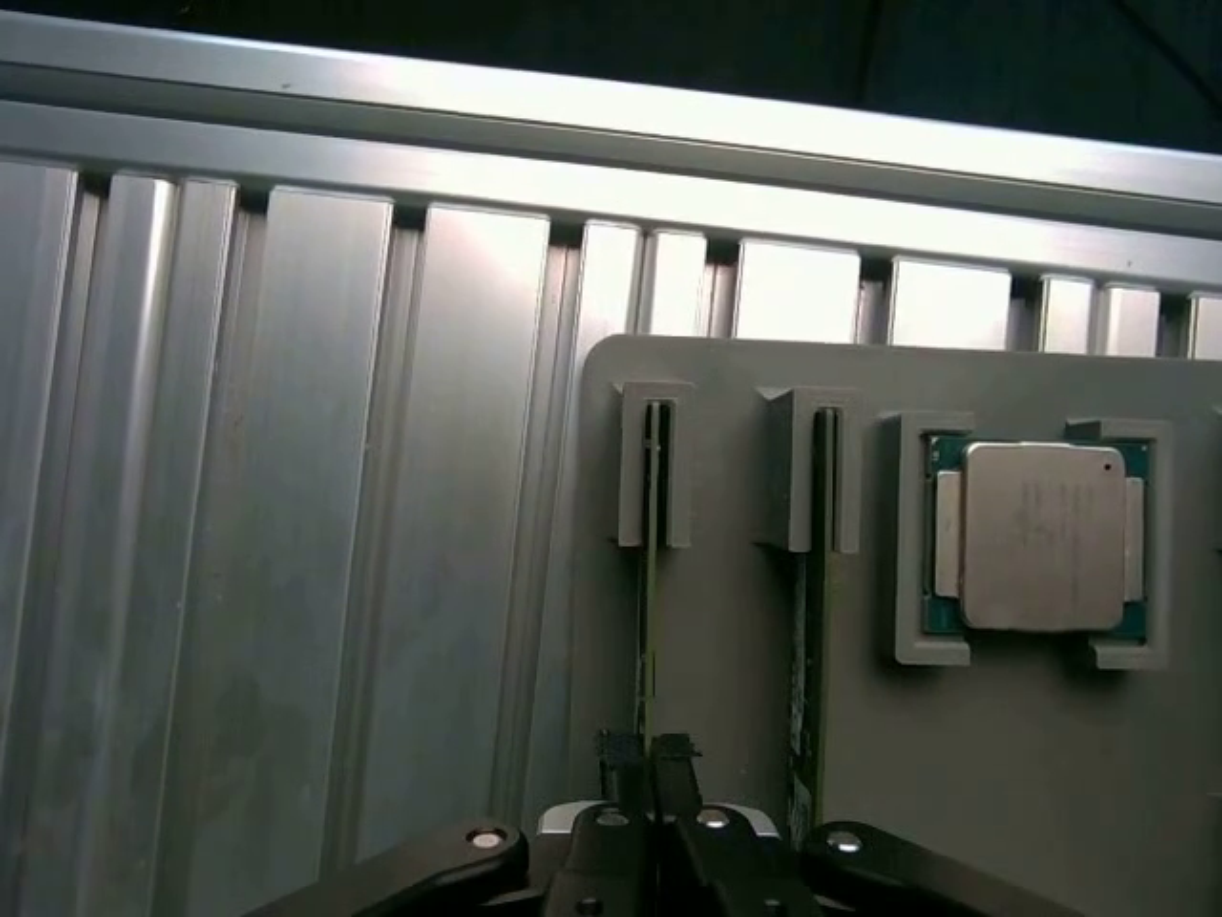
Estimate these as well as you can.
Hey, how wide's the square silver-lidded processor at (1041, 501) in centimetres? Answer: 3.7
